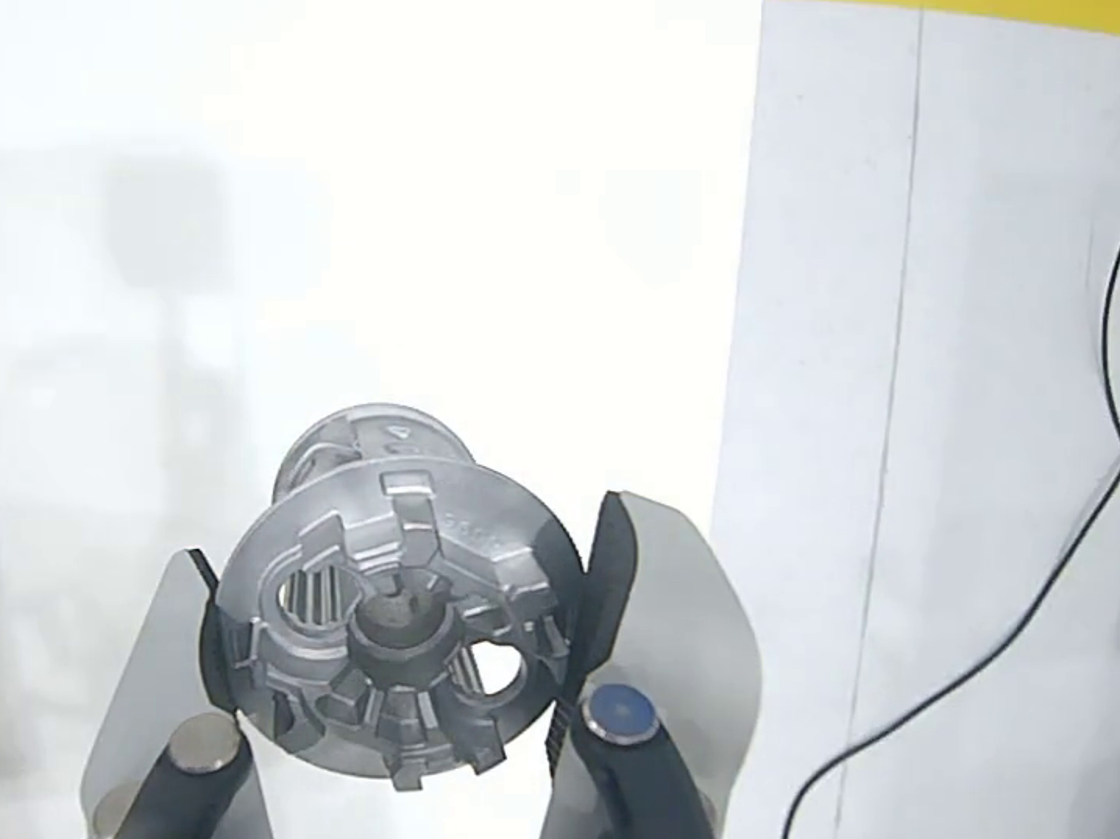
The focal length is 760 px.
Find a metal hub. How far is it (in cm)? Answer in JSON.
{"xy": [396, 555], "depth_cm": 10.3}
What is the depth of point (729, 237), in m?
0.278
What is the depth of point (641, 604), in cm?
9.2
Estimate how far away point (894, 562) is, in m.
0.912
